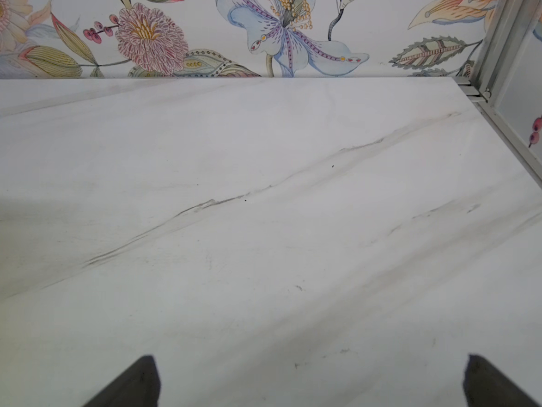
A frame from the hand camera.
What depth would a depth sensor at the camera report for the spot at pixel column 333, row 339, in centimetres?
17.9 cm from the camera.

What's the distance from my viewpoint to the spot at pixel column 84, row 268, in centimetres?
Close to 23.1 cm.

I wonder if the spot at pixel column 279, row 148 is further away from the camera than the spot at pixel column 105, row 115. Reply YES or NO.
NO.

What's the distance to the spot at pixel column 327, row 2 from the camera position, in centimetres?
It's roughly 39.9 cm from the lens.

Tell me which of the spot at pixel column 504, row 70 and the spot at pixel column 199, row 325 sits nearer to the lens.
Going with the spot at pixel column 199, row 325.

What's the as-the-crow-flies distance from the spot at pixel column 504, row 70 to the spot at pixel column 199, row 325, in centimetres?
roughly 48.5 cm

